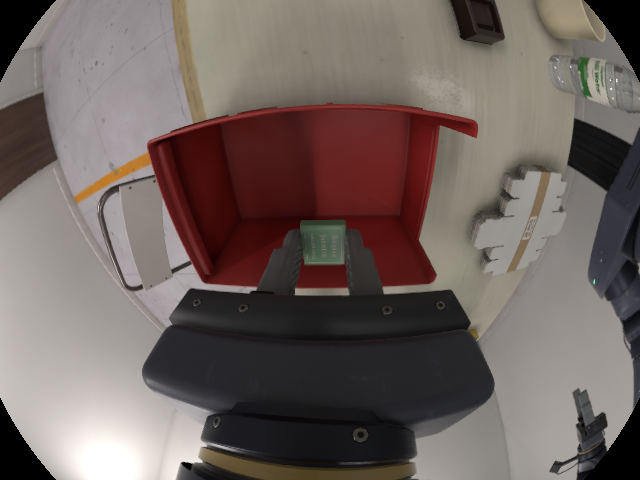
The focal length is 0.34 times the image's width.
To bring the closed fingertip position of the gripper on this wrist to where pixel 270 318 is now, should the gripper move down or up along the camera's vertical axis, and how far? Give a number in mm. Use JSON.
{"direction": "down", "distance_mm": 26}

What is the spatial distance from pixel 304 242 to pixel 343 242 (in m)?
0.029

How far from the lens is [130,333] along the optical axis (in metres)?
1.638

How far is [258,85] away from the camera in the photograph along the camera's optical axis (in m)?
0.190

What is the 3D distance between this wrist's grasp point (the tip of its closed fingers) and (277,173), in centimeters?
13.2

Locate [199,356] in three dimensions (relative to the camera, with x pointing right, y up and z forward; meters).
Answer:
(-0.036, -0.035, 0.051)

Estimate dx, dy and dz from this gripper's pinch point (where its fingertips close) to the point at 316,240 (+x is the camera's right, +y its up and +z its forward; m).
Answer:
(-0.006, 0.000, -0.007)

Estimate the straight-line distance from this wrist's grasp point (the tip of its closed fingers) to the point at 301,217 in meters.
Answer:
0.129

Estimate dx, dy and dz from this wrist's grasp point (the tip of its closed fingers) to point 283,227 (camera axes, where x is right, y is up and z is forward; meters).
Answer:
(-0.049, 0.016, 0.106)

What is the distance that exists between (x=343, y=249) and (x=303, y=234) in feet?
0.106

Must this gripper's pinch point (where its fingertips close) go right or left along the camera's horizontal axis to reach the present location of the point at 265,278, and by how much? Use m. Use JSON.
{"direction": "left", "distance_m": 0.031}

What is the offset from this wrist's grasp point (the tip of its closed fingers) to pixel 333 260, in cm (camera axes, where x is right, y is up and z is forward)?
(0.8, -1.6, 0.5)

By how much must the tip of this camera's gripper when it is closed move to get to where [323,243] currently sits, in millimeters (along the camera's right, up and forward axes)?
(0, -2, -6)

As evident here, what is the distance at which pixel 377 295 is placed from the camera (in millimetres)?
75

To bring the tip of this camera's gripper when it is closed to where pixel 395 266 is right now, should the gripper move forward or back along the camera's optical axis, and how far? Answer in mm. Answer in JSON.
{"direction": "forward", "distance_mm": 42}

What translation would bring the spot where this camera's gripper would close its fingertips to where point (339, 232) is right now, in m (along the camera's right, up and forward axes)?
(0.011, 0.006, -0.012)

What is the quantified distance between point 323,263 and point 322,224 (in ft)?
0.120

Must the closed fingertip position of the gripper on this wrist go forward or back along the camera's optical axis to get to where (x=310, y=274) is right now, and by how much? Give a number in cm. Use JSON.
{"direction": "forward", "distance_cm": 4.0}

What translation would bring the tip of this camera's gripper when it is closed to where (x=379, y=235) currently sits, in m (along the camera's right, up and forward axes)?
(0.067, 0.006, 0.083)

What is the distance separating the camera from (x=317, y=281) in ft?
0.646
